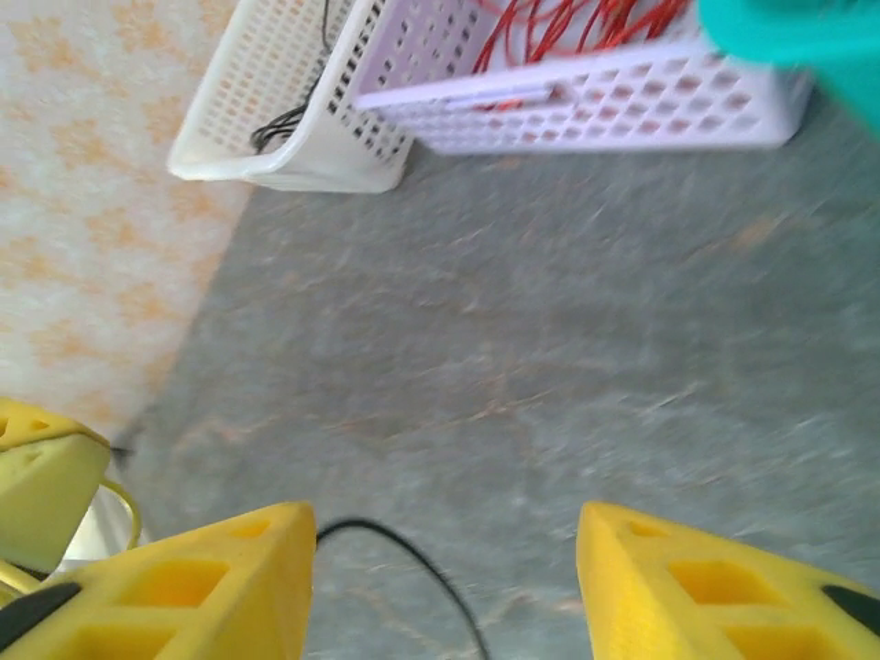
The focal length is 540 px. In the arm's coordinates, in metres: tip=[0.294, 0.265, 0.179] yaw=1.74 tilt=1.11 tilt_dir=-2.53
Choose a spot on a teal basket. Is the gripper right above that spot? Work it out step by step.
Teal basket: pixel (829, 37)
Spot straight below the gripper: (725, 568)
Error right in the image ≈ 0.083 m
Error up in the image ≈ 0.115 m
Image right, in the arm's axes = (cos(yaw), sin(yaw)) = (cos(1.74), sin(1.74)) = (-0.168, 0.986)
Image up, in the arm's axes = (-sin(yaw), cos(yaw)) = (-0.986, -0.168)
Move = error right × image right + error up × image up = 0.083 × (-0.168, 0.986) + 0.115 × (-0.986, -0.168) = (-0.127, 0.063) m
New position = tip + move = (0.294, 0.265) + (-0.127, 0.063) = (0.167, 0.328) m
Distance to move = √((-0.127)² + 0.063²) = 0.142 m
Lined up (within 0.02 m)? 0.142 ≥ 0.02, so no
